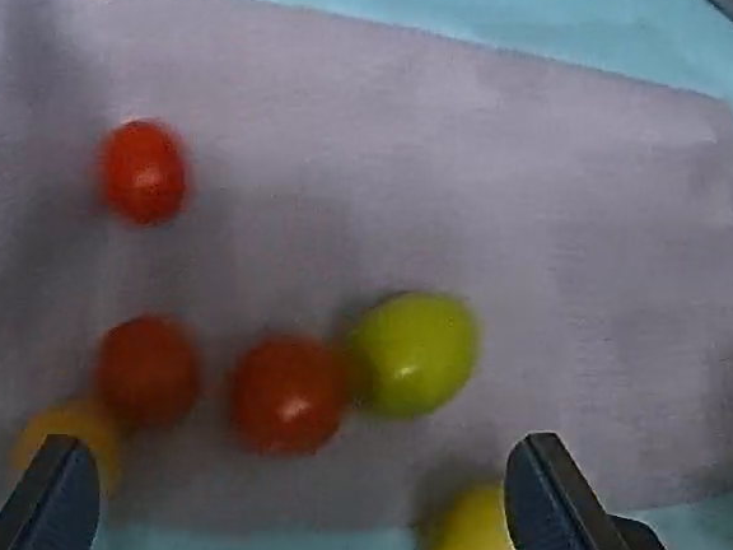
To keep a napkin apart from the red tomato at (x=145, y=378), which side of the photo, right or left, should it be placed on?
Right
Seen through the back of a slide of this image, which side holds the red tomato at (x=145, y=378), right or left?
Right
